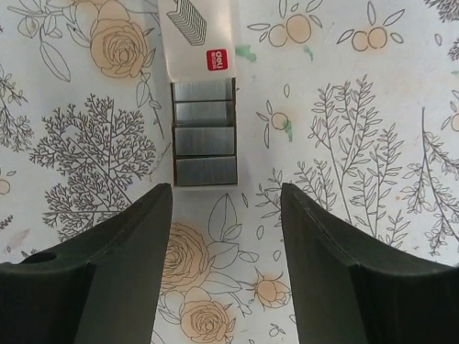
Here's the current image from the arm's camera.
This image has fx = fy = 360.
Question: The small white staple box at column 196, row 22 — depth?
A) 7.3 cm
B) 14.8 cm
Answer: B) 14.8 cm

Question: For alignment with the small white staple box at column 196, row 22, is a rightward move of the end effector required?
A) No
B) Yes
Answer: A) No

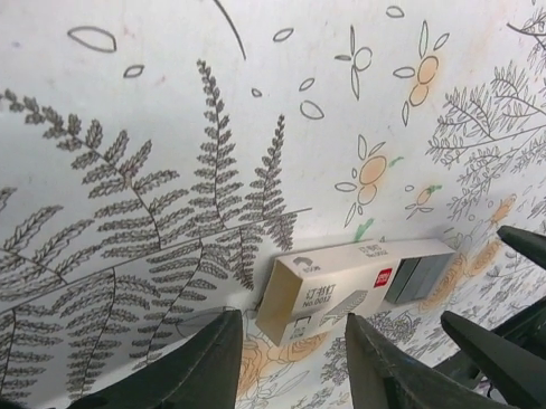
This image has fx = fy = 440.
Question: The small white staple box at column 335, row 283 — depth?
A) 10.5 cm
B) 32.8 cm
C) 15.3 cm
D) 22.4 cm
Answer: C) 15.3 cm

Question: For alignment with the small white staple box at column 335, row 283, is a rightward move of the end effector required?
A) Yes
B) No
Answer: A) Yes

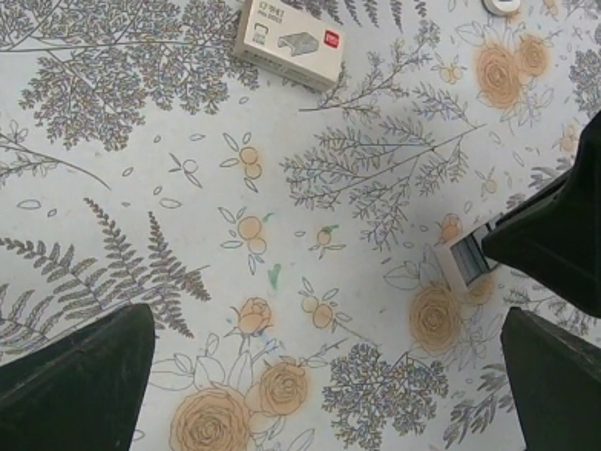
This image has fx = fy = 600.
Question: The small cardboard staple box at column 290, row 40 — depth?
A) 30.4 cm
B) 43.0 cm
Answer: A) 30.4 cm

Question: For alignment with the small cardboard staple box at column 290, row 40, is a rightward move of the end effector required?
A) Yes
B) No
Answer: B) No

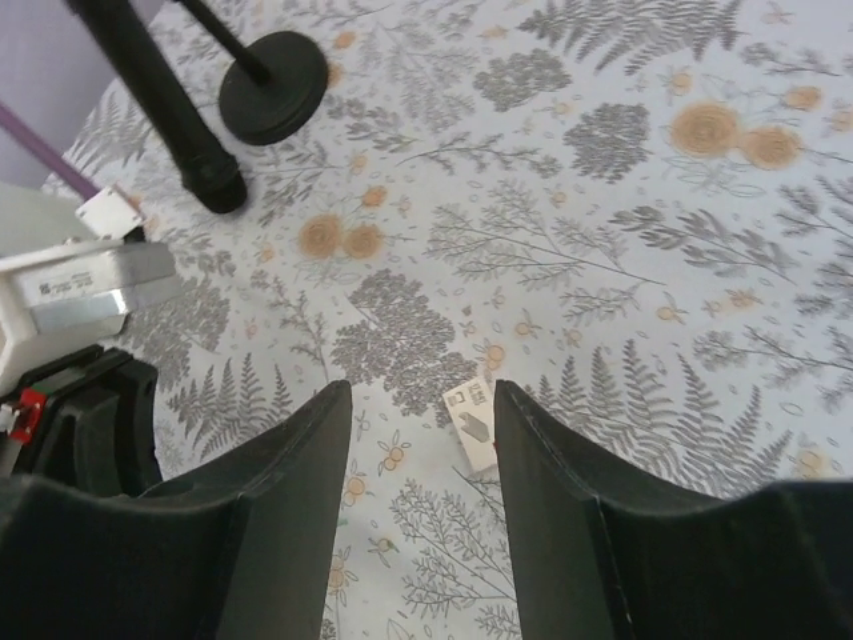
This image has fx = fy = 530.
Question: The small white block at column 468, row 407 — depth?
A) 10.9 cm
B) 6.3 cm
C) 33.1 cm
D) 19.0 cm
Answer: C) 33.1 cm

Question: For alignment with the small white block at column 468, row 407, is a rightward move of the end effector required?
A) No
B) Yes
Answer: B) Yes

